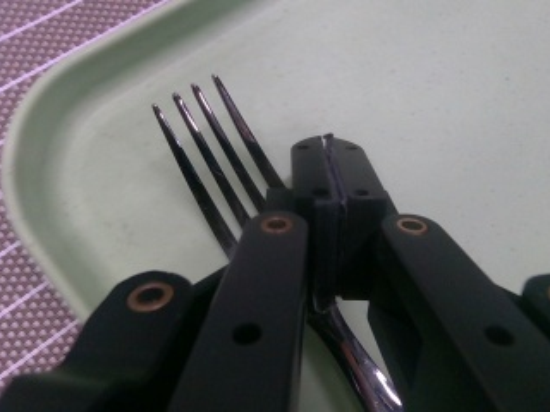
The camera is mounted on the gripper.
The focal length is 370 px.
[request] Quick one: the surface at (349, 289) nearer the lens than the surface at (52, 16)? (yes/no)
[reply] Yes.
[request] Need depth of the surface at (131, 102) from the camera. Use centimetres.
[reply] 10.5 cm.
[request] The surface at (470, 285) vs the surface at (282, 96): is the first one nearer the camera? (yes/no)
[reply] Yes.
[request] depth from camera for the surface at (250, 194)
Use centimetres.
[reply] 10.5 cm.
